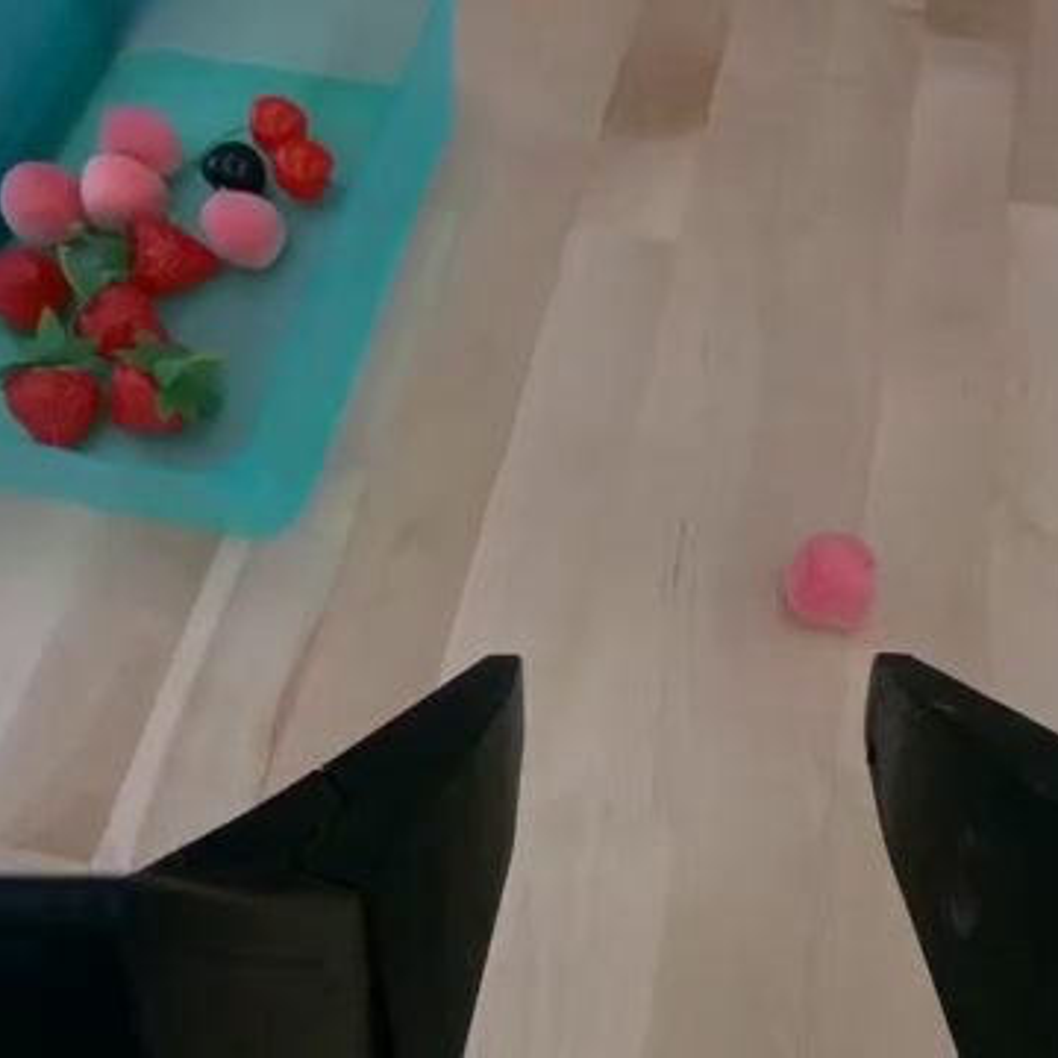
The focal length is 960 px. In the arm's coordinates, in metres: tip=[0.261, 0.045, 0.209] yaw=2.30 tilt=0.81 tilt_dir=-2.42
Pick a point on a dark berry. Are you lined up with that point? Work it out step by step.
Dark berry: pixel (233, 168)
Spot straight below the gripper: (645, 903)
Gap right in the image ≈ -0.173 m
Gap up in the image ≈ 0.290 m
Image right, in the arm's axes = (cos(yaw), sin(yaw)) = (cos(2.30), sin(2.30)) = (-0.666, 0.746)
Image up, in the arm's axes = (-sin(yaw), cos(yaw)) = (-0.746, -0.666)
Move = gap right × image right + gap up × image up = -0.173 × (-0.666, 0.746) + 0.290 × (-0.746, -0.666) = (-0.101, -0.322) m
Target = tip + move = (0.261, 0.045) + (-0.101, -0.322) = (0.160, -0.277) m
Length of the move = √((-0.101)² + (-0.322)²) = 0.337 m
Lined up (within 0.02 m)? 0.337 ≥ 0.02, so no
